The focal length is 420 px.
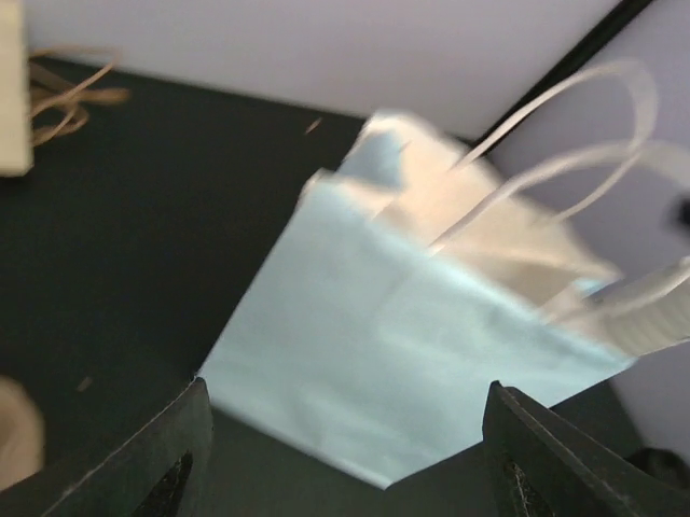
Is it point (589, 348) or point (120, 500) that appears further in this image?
point (589, 348)

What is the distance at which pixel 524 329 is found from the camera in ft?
0.727

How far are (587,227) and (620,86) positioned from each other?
24.6 cm

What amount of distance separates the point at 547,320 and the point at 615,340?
1.93 inches

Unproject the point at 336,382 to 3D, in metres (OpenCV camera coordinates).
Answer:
(-0.007, 0.086, 0.300)

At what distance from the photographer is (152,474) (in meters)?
0.070

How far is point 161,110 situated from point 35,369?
1.077 feet

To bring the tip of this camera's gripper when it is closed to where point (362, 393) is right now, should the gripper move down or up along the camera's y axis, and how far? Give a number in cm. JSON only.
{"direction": "down", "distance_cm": 6.2}

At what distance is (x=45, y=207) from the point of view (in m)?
0.385

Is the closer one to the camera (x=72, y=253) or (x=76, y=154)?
(x=72, y=253)

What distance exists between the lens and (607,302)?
24.4 cm

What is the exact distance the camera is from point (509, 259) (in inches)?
10.13

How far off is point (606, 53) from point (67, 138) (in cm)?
84.1

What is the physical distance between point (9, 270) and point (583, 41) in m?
0.900

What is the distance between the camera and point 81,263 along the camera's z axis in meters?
0.376

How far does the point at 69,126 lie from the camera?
0.437 meters

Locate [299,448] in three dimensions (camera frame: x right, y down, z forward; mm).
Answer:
(-44, 173, 388)

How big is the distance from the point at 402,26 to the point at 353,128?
0.164m

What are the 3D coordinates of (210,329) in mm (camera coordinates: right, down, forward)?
(-130, 65, 405)

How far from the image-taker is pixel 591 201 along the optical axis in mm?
745

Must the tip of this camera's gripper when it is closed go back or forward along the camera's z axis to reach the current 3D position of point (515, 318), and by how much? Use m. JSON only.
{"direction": "forward", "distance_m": 0.121}

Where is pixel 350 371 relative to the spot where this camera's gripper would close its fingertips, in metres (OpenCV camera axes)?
(0.002, 0.041, 0.189)

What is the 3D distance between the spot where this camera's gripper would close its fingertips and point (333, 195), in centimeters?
11.6

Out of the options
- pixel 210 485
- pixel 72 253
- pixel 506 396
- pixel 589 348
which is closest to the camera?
pixel 506 396

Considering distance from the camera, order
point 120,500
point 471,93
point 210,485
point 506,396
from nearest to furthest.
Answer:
point 120,500 → point 506,396 → point 210,485 → point 471,93

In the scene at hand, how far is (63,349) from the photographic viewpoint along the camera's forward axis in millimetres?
336

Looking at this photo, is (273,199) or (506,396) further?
(273,199)
